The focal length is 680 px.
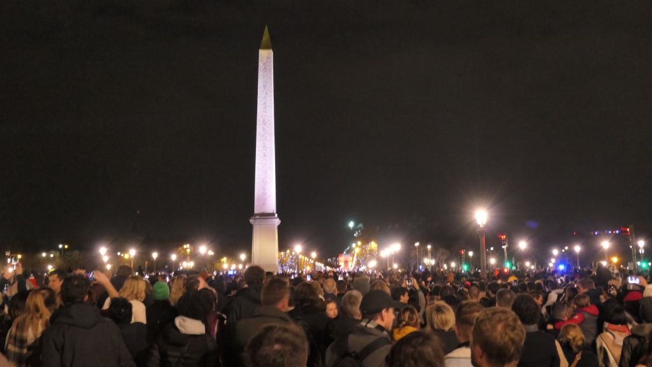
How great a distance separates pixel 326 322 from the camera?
7.81 metres

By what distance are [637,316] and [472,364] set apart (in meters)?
5.43

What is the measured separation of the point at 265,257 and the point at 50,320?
44002mm

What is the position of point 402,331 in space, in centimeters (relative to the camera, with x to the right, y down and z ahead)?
(78, 151, 691)

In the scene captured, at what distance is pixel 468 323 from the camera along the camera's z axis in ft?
19.8

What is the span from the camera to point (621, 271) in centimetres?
3177

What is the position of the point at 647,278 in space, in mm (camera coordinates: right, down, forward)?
(14164, 4161, 29766)

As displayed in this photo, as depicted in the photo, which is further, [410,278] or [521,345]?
[410,278]

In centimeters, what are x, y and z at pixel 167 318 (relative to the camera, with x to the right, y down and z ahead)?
(-203, 172, 866)

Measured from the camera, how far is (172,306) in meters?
9.20

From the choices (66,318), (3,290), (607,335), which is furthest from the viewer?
(3,290)

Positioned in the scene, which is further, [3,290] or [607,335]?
[3,290]

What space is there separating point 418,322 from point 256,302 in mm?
2597

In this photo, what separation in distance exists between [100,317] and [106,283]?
2742 millimetres

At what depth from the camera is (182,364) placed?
6.14 metres

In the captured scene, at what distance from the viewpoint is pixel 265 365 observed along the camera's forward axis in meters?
3.66

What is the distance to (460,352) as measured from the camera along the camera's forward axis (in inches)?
204

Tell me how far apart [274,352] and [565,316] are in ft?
23.9

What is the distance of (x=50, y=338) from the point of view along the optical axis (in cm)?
603

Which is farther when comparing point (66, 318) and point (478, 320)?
point (66, 318)

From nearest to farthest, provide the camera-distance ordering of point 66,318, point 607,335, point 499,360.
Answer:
point 499,360 → point 66,318 → point 607,335

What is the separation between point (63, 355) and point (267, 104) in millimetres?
45080

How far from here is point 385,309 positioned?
6.10 m
